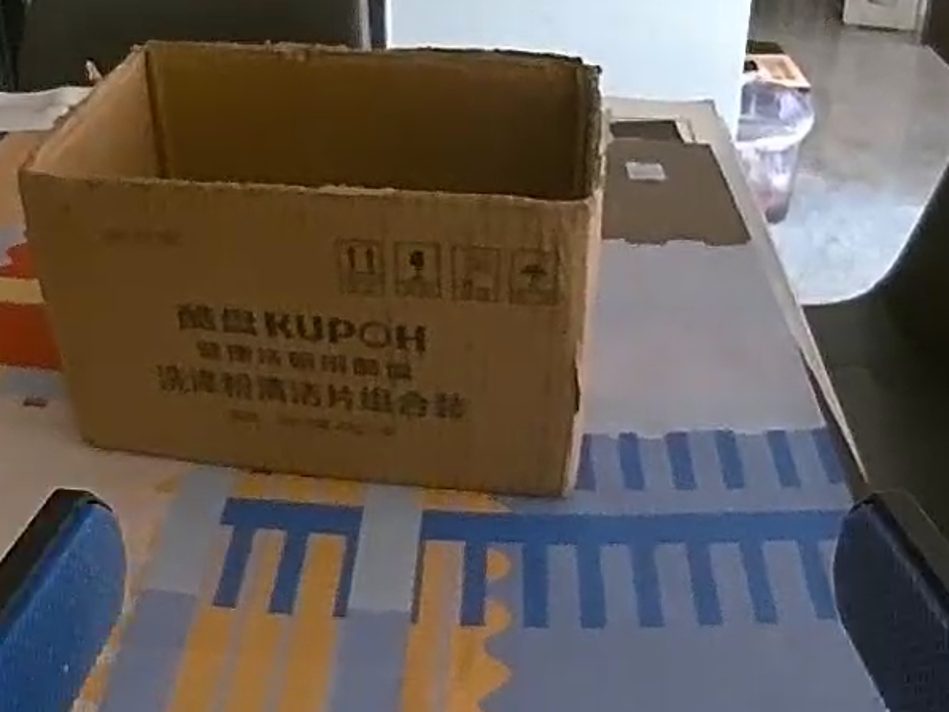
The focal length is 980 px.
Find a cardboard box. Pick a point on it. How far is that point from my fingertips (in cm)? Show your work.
Where the fingertips would meet: pixel (488, 489), depth: about 12.9 cm
Cardboard box: pixel (302, 261), depth: about 36.1 cm
Forward = object depth - fingertip depth = 36.1 - 12.9 = 23.2 cm
Right of the fingertips: about -6.7 cm
Down from the fingertips: about -2.1 cm
Straight-line distance = sqrt(forward^2 + right^2 + down^2) = sqrt(23.2^2 + (-6.7)^2 + (-2.1)^2) = 24.2 cm
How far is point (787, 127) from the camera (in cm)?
204.0
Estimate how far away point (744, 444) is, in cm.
44.4
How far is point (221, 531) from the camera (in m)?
0.39
